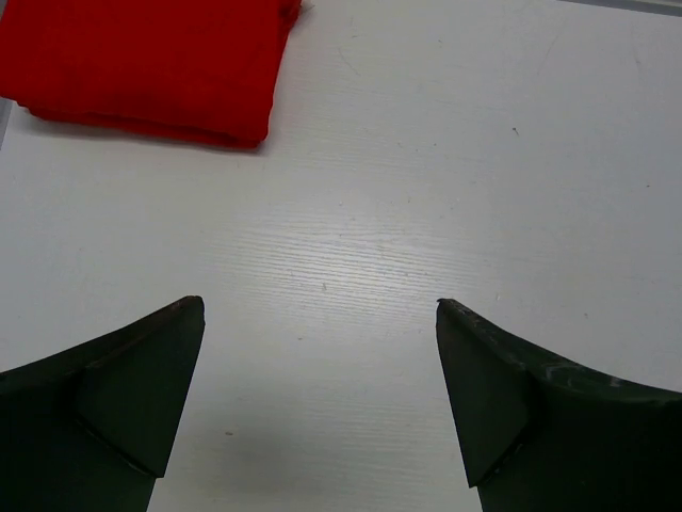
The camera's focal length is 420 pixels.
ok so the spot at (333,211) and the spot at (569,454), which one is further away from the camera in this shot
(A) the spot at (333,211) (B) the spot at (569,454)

A

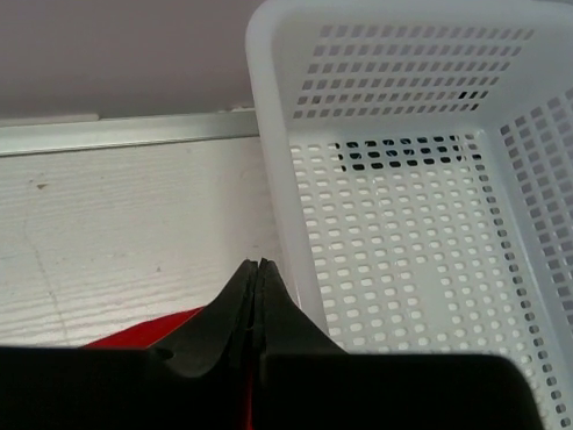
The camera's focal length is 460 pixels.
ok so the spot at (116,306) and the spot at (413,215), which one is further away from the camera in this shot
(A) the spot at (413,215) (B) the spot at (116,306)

A

